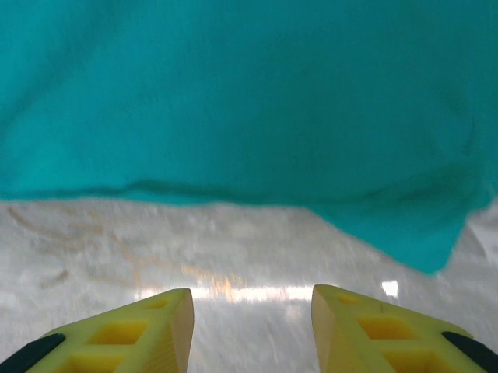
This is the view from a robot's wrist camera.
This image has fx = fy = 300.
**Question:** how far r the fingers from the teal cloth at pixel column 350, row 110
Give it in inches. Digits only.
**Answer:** 3.6

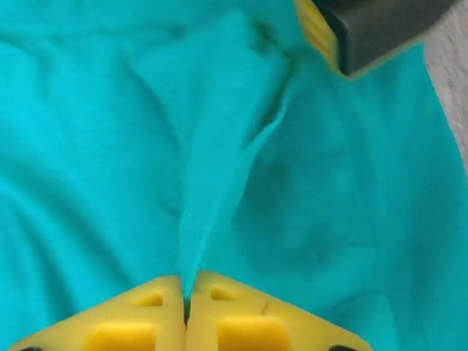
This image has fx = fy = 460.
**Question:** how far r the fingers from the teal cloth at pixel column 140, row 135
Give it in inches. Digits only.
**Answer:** 3.8

